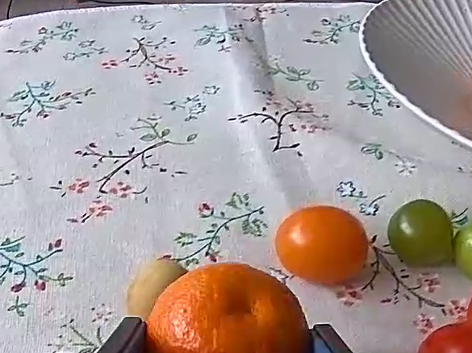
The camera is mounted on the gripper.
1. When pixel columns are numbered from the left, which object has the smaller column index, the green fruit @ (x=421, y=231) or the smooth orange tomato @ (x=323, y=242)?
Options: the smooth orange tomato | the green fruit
the smooth orange tomato
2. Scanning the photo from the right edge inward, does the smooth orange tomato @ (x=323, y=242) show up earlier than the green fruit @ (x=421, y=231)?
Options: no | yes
no
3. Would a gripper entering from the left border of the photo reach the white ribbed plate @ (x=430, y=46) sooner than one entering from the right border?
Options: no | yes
no
